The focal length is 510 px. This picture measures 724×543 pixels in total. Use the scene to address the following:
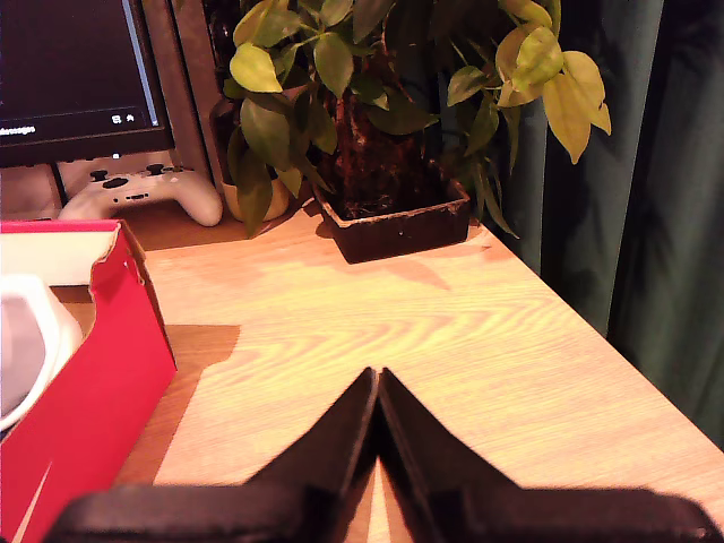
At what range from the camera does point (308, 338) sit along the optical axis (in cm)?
37.7

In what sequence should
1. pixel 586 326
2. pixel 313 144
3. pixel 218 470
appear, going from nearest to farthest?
pixel 218 470 < pixel 586 326 < pixel 313 144

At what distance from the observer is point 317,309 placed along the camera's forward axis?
0.408m

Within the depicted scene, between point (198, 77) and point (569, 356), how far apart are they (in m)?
0.411

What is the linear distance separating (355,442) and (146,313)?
0.825ft

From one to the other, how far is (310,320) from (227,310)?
7.2cm

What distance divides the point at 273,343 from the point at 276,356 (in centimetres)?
1.6

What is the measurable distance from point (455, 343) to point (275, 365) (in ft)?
0.414

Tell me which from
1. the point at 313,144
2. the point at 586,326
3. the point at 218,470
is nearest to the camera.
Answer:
the point at 218,470

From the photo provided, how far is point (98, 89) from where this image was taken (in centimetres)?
38.6

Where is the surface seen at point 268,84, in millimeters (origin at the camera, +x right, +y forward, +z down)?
(-76, 394, -143)

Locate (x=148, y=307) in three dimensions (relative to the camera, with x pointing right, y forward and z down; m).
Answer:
(-0.131, 0.308, 0.021)

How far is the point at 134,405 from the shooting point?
29.8 centimetres

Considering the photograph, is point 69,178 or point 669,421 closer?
point 669,421

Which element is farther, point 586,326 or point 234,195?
point 234,195

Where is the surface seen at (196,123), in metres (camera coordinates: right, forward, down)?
(-0.171, 0.514, -0.147)

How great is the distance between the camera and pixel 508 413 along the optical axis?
1.003 ft

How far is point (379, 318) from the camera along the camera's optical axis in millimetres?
393

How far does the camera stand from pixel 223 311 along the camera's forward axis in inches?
16.33

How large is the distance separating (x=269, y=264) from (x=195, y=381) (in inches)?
6.17

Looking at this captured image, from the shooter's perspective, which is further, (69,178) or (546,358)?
(69,178)

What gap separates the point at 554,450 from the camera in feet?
0.925

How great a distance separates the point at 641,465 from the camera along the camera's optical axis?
0.893ft
